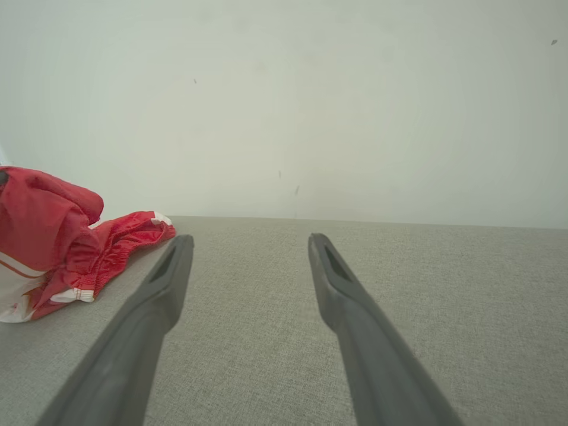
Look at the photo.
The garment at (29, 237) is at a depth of 28.0 centimeters.
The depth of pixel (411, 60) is 44.6 centimeters.
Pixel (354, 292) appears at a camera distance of 8.5 centimeters.
